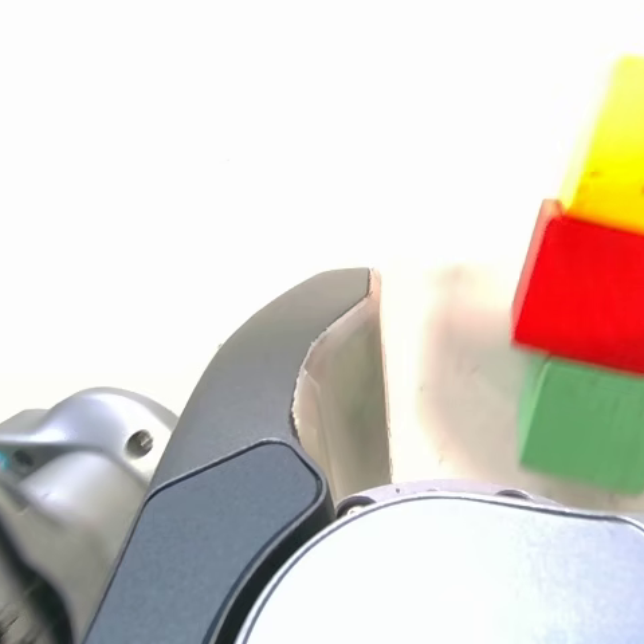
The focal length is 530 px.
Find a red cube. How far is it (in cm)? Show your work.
Location: (601, 289)
Edges: (577, 360), (620, 231)
Apparent size = √((620 − 577)² + (360 − 231)²) = 136 px
Actual size ≈ 3.6 cm
Distance = focal length × actual size / apparent size = 530 × 3.6 / 136 = 14.0 cm
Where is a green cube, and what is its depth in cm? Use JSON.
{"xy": [596, 423], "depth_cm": 14.8}
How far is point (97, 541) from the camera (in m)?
0.212
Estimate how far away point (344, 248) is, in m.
0.200
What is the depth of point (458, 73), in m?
0.169
